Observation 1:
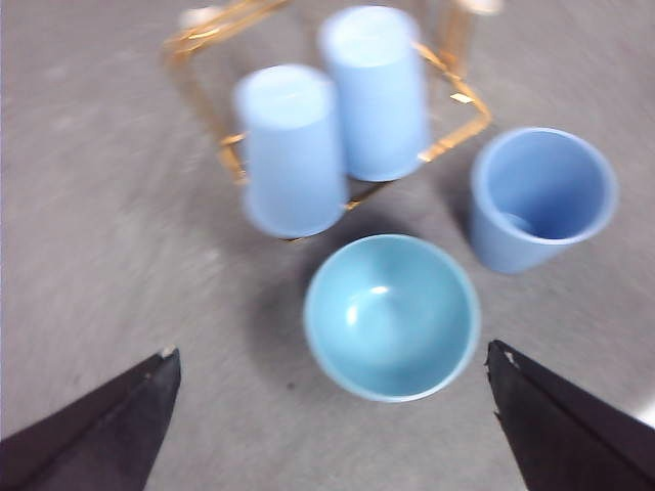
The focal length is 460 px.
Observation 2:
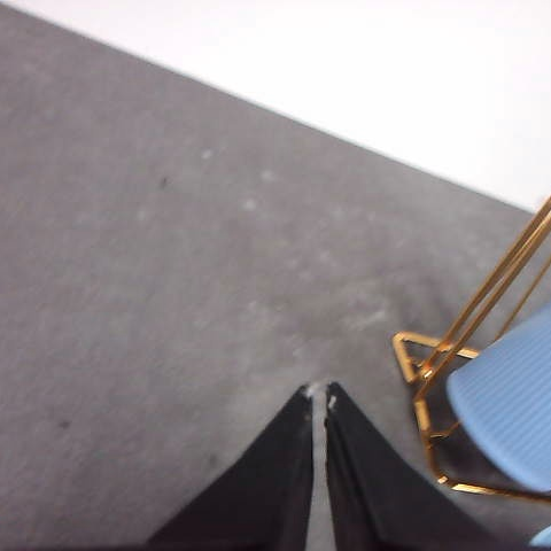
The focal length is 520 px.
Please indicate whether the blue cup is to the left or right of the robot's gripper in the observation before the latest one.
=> Right.
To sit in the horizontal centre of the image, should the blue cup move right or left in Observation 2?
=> Left.
